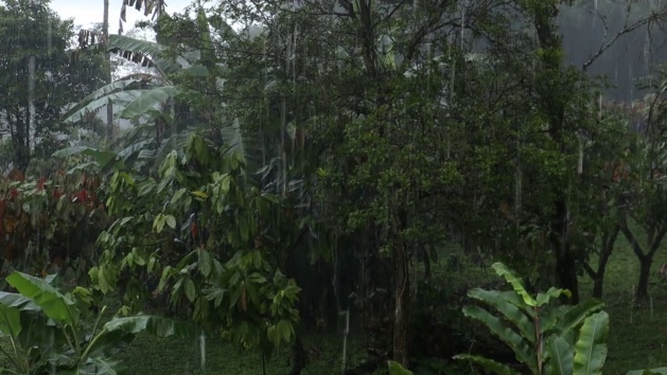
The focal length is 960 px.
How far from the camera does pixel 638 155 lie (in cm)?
1096

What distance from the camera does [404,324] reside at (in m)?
7.84

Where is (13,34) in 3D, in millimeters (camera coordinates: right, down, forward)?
(-6429, -3069, 18683)

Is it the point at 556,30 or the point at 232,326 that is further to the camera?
the point at 556,30

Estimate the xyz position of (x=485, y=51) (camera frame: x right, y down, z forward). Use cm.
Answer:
(124, -113, 796)

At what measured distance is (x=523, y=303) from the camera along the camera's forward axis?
4120mm

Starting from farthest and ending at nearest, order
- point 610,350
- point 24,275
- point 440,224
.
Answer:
1. point 610,350
2. point 440,224
3. point 24,275

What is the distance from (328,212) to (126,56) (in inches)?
195

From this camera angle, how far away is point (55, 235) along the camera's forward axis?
913 centimetres

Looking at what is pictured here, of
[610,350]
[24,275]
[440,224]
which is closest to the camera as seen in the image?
[24,275]

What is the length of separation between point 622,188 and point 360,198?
410 cm

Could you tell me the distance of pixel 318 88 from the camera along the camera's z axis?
7588 mm

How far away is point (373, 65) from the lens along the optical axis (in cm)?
757

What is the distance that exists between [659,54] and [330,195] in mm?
25448

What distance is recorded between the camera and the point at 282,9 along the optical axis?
7682 millimetres

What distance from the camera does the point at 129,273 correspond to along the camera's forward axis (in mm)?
8018

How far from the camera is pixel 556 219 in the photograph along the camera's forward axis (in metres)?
8.92

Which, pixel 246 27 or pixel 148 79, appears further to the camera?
pixel 148 79

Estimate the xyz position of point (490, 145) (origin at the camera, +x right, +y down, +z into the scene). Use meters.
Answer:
(1.13, -0.31, 7.06)

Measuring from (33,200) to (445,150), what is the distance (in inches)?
154

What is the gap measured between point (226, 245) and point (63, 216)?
6.10 ft

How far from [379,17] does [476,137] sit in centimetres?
140

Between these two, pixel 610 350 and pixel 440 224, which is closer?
pixel 440 224
